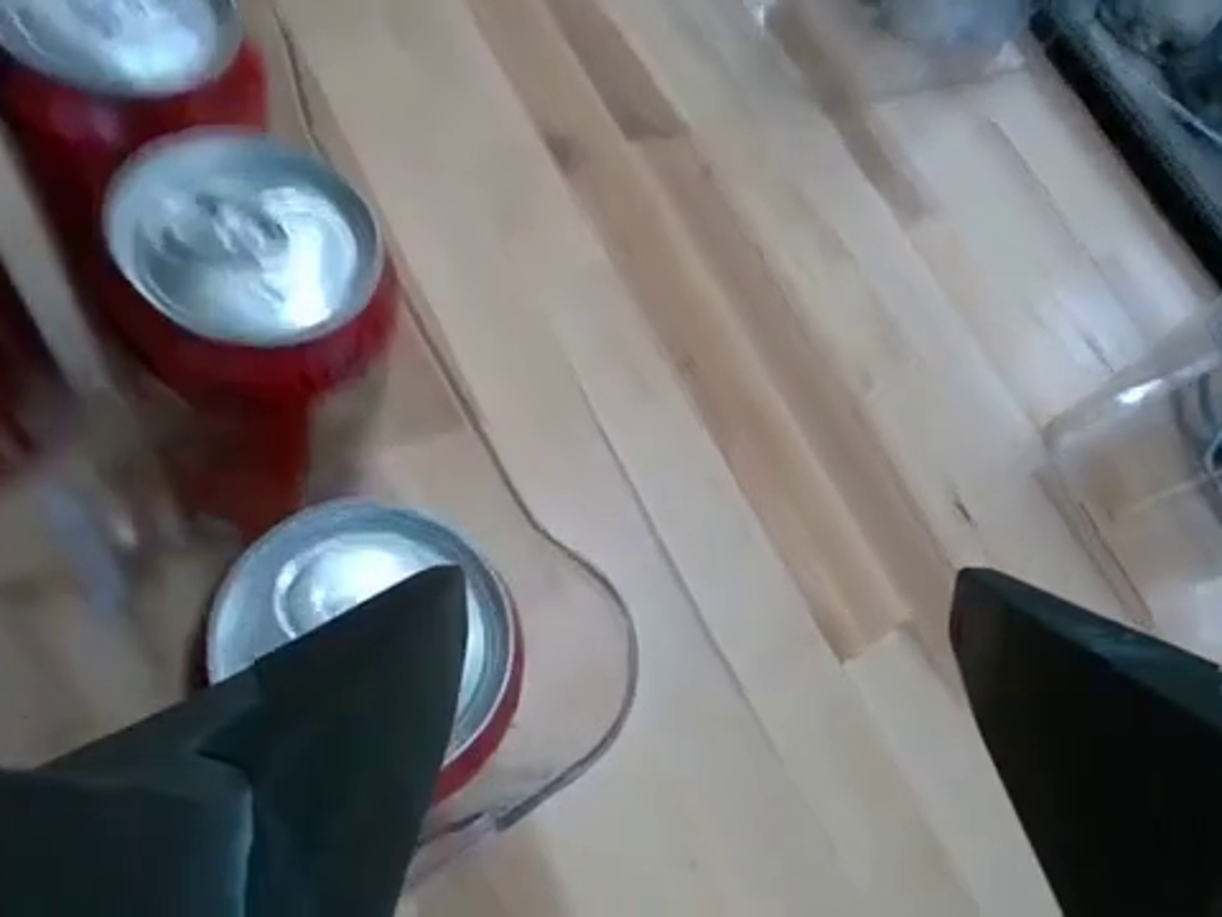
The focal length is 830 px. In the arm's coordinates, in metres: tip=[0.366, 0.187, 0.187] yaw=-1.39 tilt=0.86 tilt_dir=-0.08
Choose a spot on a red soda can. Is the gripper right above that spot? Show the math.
Red soda can: pixel (250, 304)
Spot straight below the gripper: (498, 765)
Gap right in the image ≈ -0.076 m
Gap up in the image ≈ 0.073 m
Image right, in the arm's axes = (cos(yaw), sin(yaw)) = (cos(-1.39), sin(-1.39)) = (0.180, -0.984)
Image up, in the arm's axes = (-sin(yaw), cos(yaw)) = (0.984, 0.180)
Move = gap right × image right + gap up × image up = -0.076 × (0.180, -0.984) + 0.073 × (0.984, 0.180) = (0.058, 0.088) m
Target = tip + move = (0.366, 0.187) + (0.058, 0.088) = (0.424, 0.275) m
Length of the move = √(0.058² + 0.088²) = 0.105 m
Lined up (within 0.02 m)? 0.105 ≥ 0.02, so no
